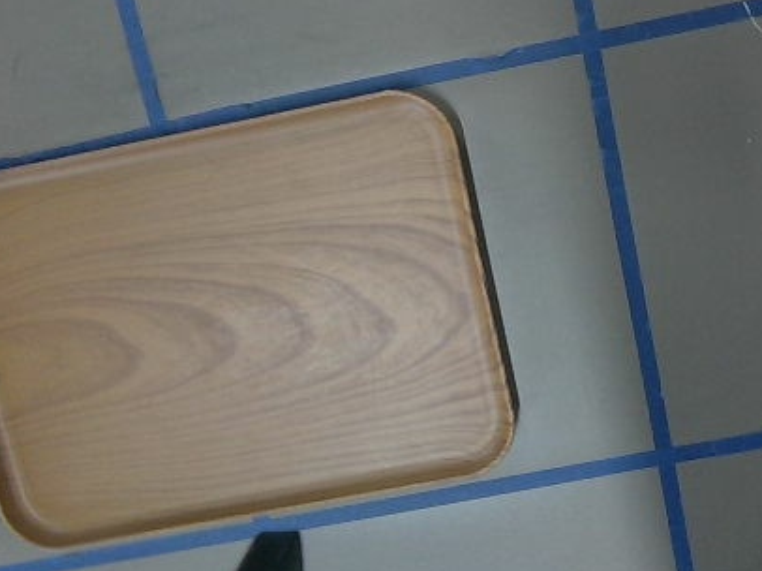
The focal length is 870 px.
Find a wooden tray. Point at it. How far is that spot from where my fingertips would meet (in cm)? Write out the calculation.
Where the fingertips would meet: pixel (562, 549), depth ≈ 16.0 cm
Wooden tray: pixel (229, 320), depth ≈ 49.8 cm
Forward = object depth - fingertip depth = 49.8 - 16.0 = 33.8 cm
Right of the fingertips ≈ -16.6 cm
Down from the fingertips ≈ -0.9 cm
Distance = sqrt(forward^2 + right^2 + down^2) = sqrt(33.8^2 + (-16.6)^2 + (-0.9)^2) = 37.7 cm
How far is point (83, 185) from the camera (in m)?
0.49
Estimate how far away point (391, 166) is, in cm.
48.1
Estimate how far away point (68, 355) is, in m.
0.50
